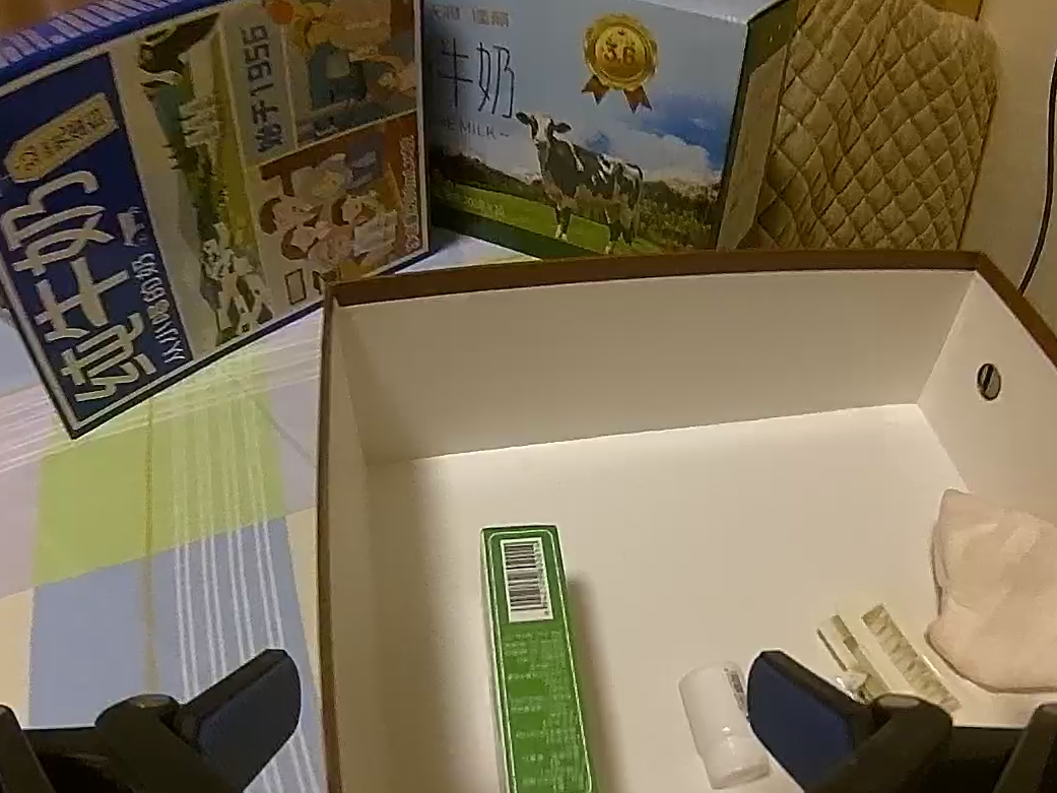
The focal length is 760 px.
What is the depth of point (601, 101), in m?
0.416
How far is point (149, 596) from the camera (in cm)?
34.0
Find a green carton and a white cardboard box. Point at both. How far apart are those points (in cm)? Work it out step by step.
Green carton: at (539, 675), depth ~ 26.1 cm
White cardboard box: at (646, 360), depth ~ 37.2 cm
Offset across the image ~ 13.9 cm
Depth offset = 37.2 - 26.1 = 11.1 cm
Straight-line distance = sqrt(offset across the image**2 + depth offset**2) = sqrt(13.9**2 + 11.1**2) = 17.8 cm
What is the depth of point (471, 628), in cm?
33.7
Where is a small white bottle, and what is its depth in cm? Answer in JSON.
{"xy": [719, 726], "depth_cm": 28.5}
